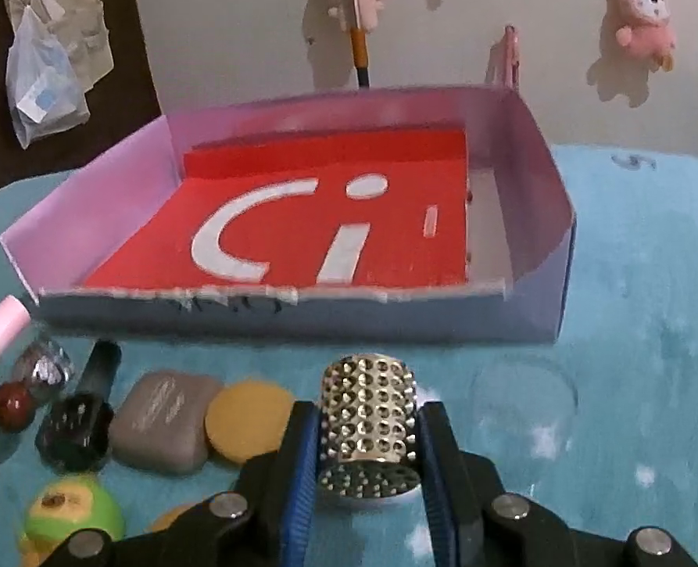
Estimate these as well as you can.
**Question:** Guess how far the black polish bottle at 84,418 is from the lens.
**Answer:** Roughly 18.5 centimetres

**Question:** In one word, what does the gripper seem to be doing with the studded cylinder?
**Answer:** Grasping

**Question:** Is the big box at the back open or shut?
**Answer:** The box is open at the top.

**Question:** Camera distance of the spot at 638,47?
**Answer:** Roughly 92.2 centimetres

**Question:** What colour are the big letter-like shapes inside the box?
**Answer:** White

